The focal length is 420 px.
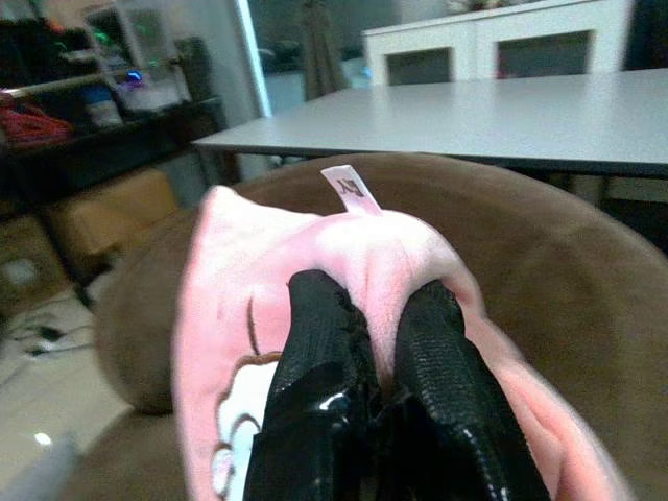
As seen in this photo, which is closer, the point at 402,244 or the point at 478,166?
the point at 402,244

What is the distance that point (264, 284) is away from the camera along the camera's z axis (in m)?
0.135

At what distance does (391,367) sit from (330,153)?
0.765m

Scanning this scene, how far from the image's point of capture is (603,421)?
337 millimetres

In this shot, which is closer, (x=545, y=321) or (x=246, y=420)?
(x=246, y=420)

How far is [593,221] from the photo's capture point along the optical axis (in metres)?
0.451

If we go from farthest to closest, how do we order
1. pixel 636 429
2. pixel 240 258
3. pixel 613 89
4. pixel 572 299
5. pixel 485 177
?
pixel 613 89 > pixel 485 177 > pixel 572 299 > pixel 636 429 > pixel 240 258

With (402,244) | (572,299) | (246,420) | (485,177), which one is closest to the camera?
(402,244)

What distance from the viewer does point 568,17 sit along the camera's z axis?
3.211 feet

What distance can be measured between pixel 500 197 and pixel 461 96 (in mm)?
597

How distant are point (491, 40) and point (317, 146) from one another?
2.071 feet

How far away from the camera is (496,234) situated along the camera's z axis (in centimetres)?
49.4

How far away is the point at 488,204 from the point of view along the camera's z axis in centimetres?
51.7

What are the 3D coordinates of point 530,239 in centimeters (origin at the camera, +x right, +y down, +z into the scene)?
(21.7, -0.8, 46.4)

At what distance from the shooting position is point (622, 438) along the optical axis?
1.053 feet

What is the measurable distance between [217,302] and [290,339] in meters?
0.088

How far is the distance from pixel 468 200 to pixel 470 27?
0.819 metres

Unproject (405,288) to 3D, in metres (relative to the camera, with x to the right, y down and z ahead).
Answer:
(0.013, 0.007, 0.076)

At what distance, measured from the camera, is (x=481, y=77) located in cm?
116.7

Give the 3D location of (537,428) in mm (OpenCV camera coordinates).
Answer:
(44, 39, 91)

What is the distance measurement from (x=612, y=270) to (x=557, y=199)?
117 millimetres

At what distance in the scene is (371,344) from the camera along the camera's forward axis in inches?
2.72

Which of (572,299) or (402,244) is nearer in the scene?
(402,244)
